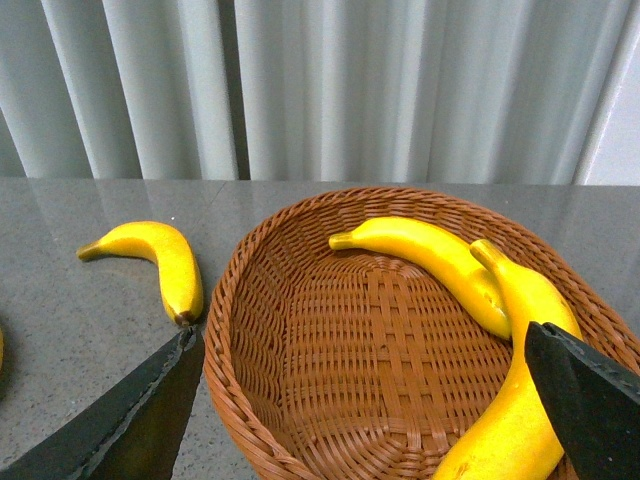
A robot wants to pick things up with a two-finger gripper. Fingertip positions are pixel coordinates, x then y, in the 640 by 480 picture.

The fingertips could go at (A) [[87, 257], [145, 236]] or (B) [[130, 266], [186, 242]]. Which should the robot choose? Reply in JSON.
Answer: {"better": "B", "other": "slips"}

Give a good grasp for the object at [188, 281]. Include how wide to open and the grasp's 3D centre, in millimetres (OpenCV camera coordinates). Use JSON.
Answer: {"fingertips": [[144, 277], [198, 250]], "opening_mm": 63, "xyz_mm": [-149, 19, 400]}

